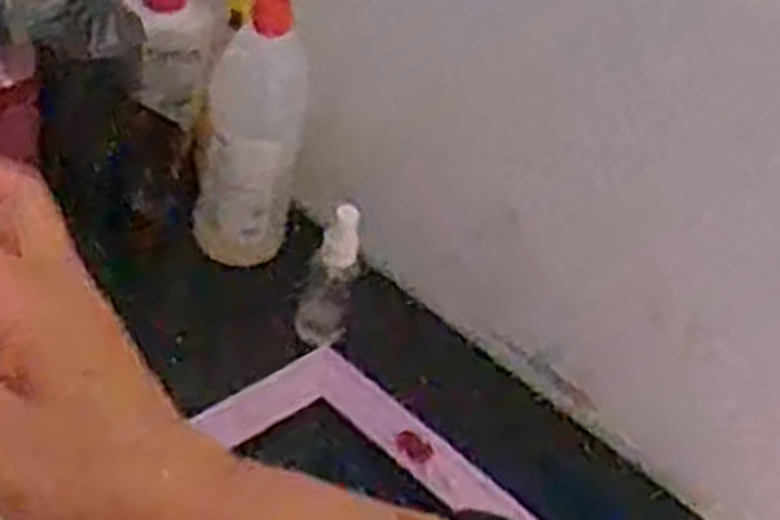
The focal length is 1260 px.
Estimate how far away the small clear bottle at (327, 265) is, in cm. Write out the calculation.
Edge pixels: (350, 203), (312, 347)
Real size ≈ 9.5 cm
Apparent size = √((350 − 312)² + (347 − 203)²) = 149 px
Distance = focal length × real size / apparent size = 1260 × 9.5 / 149 = 80.3 cm
